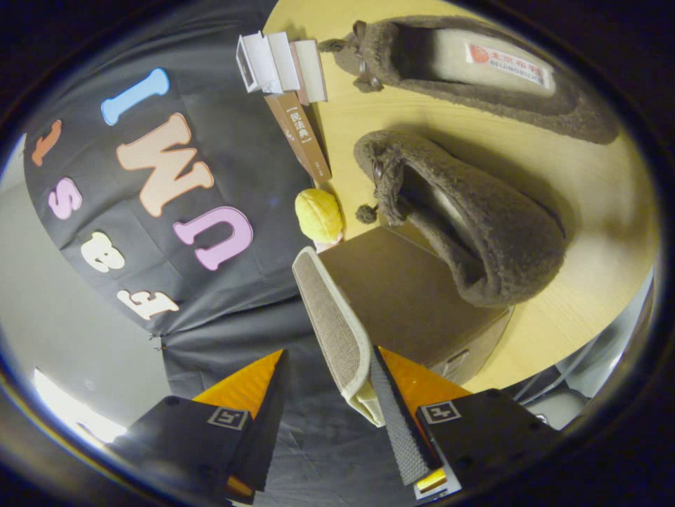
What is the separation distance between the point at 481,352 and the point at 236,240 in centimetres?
104.1

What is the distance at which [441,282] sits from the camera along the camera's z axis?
205 mm

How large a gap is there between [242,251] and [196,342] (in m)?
0.786

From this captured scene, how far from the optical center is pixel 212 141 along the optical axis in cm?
66.3

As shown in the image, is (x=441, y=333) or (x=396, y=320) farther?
(x=396, y=320)

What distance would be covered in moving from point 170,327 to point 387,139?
1.727 m

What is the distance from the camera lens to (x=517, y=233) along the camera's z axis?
82mm

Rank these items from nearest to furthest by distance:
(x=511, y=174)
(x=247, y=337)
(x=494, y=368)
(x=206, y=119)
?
(x=511, y=174)
(x=494, y=368)
(x=206, y=119)
(x=247, y=337)

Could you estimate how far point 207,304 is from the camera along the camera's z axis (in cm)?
119.4

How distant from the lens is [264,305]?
1317 millimetres

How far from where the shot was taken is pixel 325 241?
65.1 cm

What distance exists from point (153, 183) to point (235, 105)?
0.468 m

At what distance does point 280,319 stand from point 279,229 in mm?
576

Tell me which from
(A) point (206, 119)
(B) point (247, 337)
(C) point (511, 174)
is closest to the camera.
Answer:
(C) point (511, 174)

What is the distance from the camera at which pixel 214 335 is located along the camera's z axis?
46.33 inches

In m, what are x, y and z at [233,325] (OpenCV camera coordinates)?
(-0.615, 0.486, 1.209)

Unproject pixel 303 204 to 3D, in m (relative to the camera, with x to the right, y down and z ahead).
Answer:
(-0.091, -0.152, 0.606)

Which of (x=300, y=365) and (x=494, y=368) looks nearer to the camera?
(x=494, y=368)

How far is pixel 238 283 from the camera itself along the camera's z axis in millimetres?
1168

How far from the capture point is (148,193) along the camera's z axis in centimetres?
67.2

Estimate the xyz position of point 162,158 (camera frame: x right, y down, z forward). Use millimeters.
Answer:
(-656, -422, 610)

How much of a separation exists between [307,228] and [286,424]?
3.243 ft

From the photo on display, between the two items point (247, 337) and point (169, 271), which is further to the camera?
point (247, 337)
